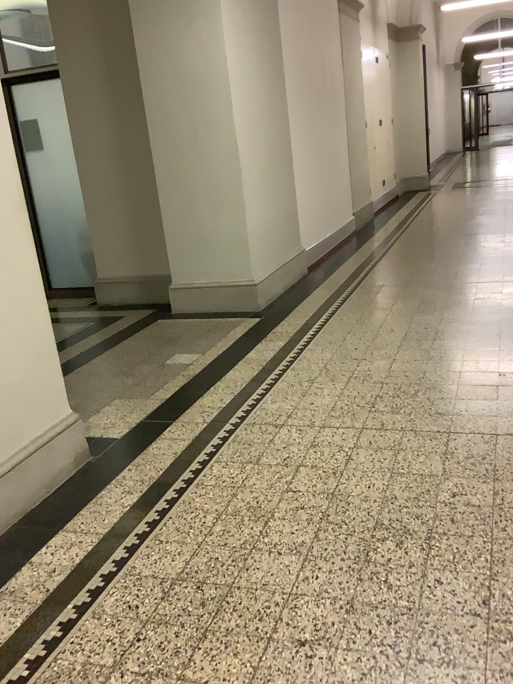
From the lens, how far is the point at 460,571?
218cm

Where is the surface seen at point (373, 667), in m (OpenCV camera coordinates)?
(0.31, 0.87, 1.85)

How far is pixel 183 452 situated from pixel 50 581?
0.98m

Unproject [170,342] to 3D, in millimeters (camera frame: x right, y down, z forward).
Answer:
(-626, 5, 4997)

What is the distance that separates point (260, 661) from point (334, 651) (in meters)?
0.21

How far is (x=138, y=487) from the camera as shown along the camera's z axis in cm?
296

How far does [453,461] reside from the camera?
2.85 metres

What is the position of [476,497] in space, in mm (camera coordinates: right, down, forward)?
(827, 584, 2571)

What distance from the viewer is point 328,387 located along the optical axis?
12.5 ft

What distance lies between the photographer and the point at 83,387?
4192mm

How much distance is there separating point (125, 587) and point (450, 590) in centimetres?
105

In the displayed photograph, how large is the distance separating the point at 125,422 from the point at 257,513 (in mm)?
1233

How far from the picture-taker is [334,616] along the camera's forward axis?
2.05 m

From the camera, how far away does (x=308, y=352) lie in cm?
442

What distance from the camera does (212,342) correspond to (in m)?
4.86

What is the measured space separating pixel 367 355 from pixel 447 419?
105 cm

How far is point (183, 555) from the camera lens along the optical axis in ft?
8.01

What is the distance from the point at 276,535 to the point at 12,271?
59.2 inches
